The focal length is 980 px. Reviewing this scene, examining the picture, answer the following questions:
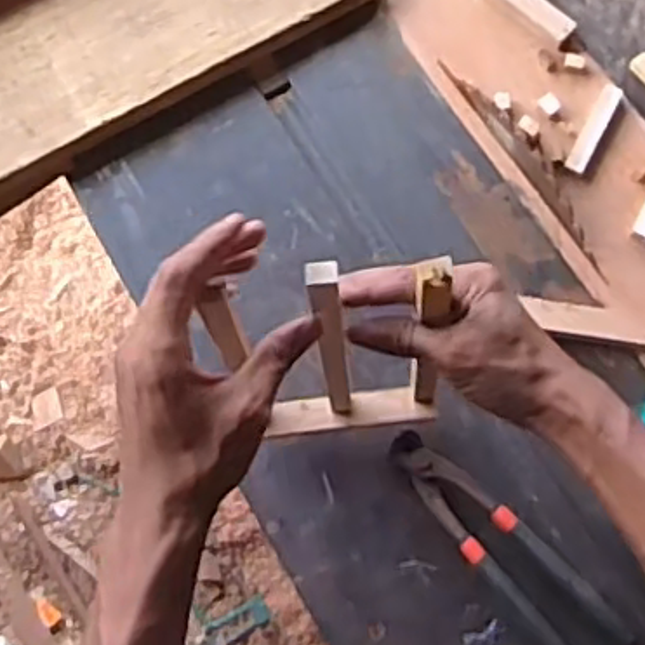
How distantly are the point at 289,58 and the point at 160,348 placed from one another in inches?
20.32

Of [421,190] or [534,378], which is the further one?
[421,190]

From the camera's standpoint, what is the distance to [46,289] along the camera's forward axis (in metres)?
1.570

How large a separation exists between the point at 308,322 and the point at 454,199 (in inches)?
15.73

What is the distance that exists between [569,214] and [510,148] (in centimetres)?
8.3

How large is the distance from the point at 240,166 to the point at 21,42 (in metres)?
0.228

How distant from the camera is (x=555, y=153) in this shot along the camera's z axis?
2.771ft

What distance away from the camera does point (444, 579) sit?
751 millimetres

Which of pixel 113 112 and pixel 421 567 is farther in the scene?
pixel 113 112

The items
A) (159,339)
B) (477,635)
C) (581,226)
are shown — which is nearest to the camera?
(159,339)

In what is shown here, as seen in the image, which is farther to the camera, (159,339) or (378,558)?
(378,558)

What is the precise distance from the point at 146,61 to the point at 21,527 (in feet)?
2.801

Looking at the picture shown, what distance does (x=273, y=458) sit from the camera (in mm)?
789

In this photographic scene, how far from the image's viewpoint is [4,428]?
148.3 cm

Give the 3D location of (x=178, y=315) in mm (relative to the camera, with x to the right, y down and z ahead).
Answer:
(-65, -3, 440)

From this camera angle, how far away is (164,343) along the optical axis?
0.434 metres

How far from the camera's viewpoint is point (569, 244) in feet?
2.711

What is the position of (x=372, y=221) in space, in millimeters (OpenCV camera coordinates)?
(43, -88, 848)

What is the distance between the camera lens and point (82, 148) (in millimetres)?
849

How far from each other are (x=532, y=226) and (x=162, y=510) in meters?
0.487

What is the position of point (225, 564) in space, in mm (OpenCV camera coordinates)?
(-140, 347, 1412)

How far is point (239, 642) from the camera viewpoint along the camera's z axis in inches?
55.60

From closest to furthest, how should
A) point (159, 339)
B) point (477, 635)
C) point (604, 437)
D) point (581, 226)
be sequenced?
1. point (159, 339)
2. point (604, 437)
3. point (477, 635)
4. point (581, 226)
